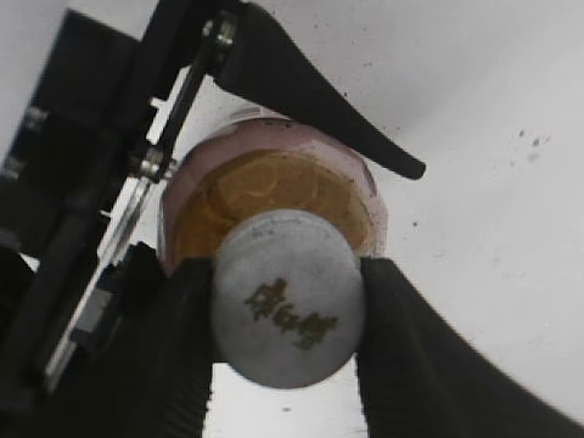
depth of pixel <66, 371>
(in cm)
About 18.1 centimeters

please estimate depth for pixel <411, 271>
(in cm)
About 33.6 centimeters

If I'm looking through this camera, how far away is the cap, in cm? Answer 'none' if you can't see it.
About 10.8 centimeters

